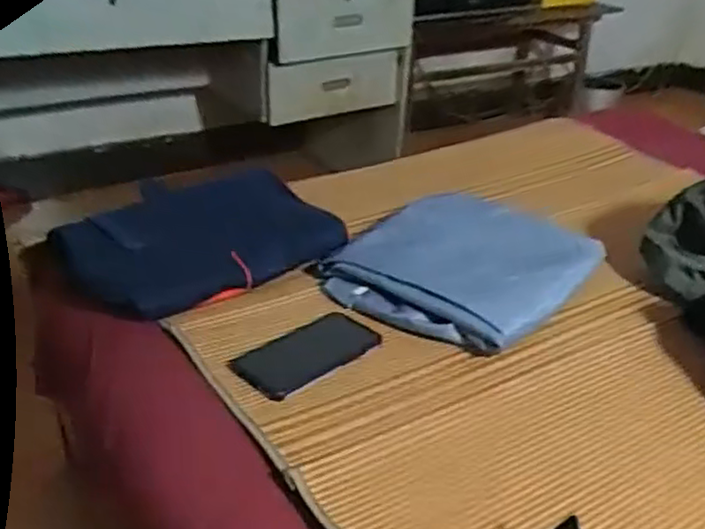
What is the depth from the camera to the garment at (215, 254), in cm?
94.5
